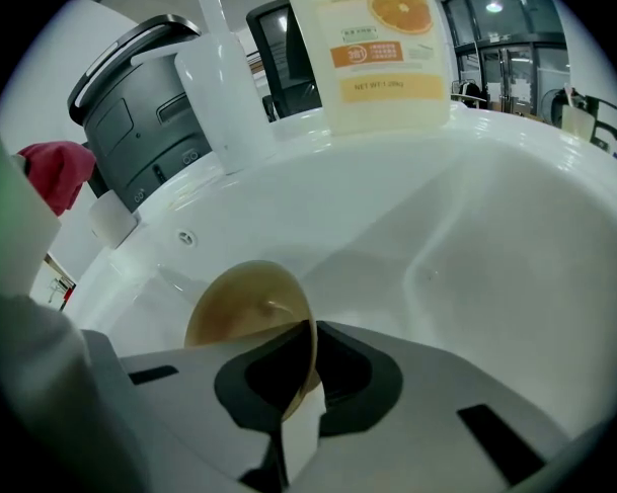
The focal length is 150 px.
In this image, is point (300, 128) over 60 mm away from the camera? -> yes
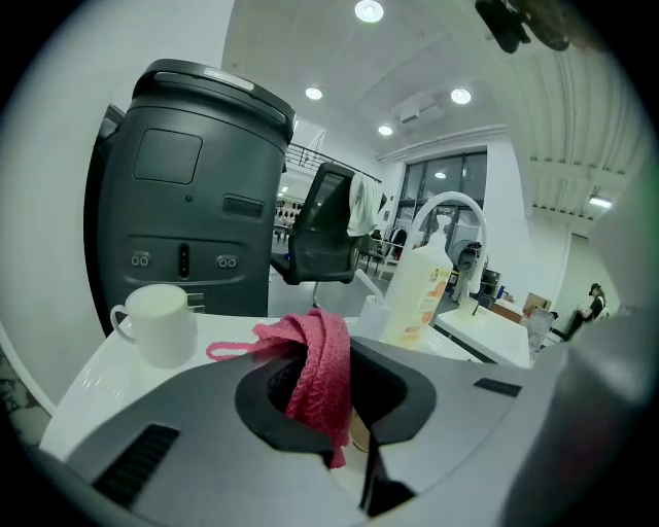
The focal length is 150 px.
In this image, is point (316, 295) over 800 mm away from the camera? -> yes
